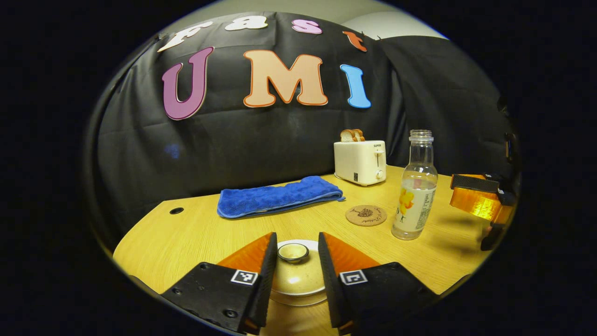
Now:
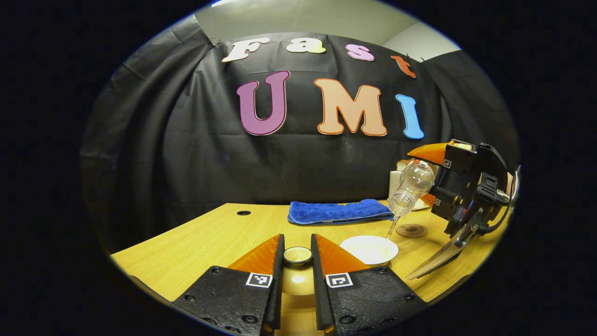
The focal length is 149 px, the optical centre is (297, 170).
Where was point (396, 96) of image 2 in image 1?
[341, 66]
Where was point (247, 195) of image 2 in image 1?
[181, 188]
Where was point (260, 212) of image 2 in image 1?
[193, 207]
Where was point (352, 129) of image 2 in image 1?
[286, 100]
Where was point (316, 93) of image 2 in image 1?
[245, 65]
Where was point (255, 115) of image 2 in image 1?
[177, 98]
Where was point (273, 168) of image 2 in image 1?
[199, 154]
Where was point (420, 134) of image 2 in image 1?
[367, 103]
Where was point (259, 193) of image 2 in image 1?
[191, 185]
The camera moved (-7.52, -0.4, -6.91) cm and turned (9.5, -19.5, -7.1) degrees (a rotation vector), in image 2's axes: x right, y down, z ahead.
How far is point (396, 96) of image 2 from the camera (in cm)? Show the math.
In image 1: (341, 66)
Lens distortion: too large to triangulate
Depth: about 58.0 cm
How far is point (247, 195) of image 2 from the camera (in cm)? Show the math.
In image 1: (181, 188)
Lens distortion: too large to triangulate
Depth: about 65.2 cm
